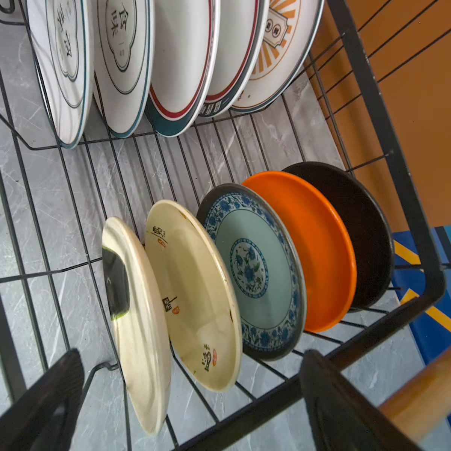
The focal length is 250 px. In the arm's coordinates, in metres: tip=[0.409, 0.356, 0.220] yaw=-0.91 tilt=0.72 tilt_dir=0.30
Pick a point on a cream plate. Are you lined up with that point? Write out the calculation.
Cream plate: pixel (130, 282)
Going straight down, the gripper lands at: (164, 331)
Offset right in the picture: about -0.019 m
Offset up in the picture: about 0.025 m
Picture right, in the arm's axes = (cos(yaw), sin(yaw)) = (cos(-0.91), sin(-0.91)) = (0.614, -0.790)
Picture up, in the arm's axes = (-sin(yaw), cos(yaw)) = (0.790, 0.614)
Move = offset right * picture right + offset up * picture up = -0.019 * (0.614, -0.790) + 0.025 * (0.790, 0.614) = (0.008, 0.030) m
Target = tip + move = (0.409, 0.356) + (0.008, 0.030) = (0.417, 0.386) m
Distance to move = sqrt(0.008^2 + 0.030^2) = 0.031 m
Lined up (within 0.02 m)? 0.031 >= 0.02, so no
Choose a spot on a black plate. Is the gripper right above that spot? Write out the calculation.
Black plate: pixel (356, 205)
Going straight down, the gripper lands at: (164, 331)
Offset right in the picture: about 0.165 m
Offset up in the picture: about 0.083 m
Picture right, in the arm's axes = (cos(yaw), sin(yaw)) = (cos(-0.91), sin(-0.91)) = (0.614, -0.790)
Picture up, in the arm's axes = (-sin(yaw), cos(yaw)) = (0.790, 0.614)
Move = offset right * picture right + offset up * picture up = 0.165 * (0.614, -0.790) + 0.083 * (0.790, 0.614) = (0.167, -0.079) m
Target = tip + move = (0.409, 0.356) + (0.167, -0.079) = (0.576, 0.277) m
Distance to move = sqrt(0.167^2 + (-0.079)^2) = 0.185 m
Lined up (within 0.02 m)? 0.185 >= 0.02, so no
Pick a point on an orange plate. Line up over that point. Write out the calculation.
Orange plate: pixel (308, 215)
Going straight down, the gripper lands at: (164, 331)
Offset right in the picture: about 0.123 m
Offset up in the picture: about 0.075 m
Picture right, in the arm's axes = (cos(yaw), sin(yaw)) = (cos(-0.91), sin(-0.91)) = (0.614, -0.790)
Picture up, in the arm's axes = (-sin(yaw), cos(yaw)) = (0.790, 0.614)
Move = offset right * picture right + offset up * picture up = 0.123 * (0.614, -0.790) + 0.075 * (0.790, 0.614) = (0.135, -0.051) m
Target = tip + move = (0.409, 0.356) + (0.135, -0.051) = (0.544, 0.305) m
Distance to move = sqrt(0.135^2 + (-0.051)^2) = 0.144 m
Lined up to begin with (within 0.02 m)? 0.144 >= 0.02, so no
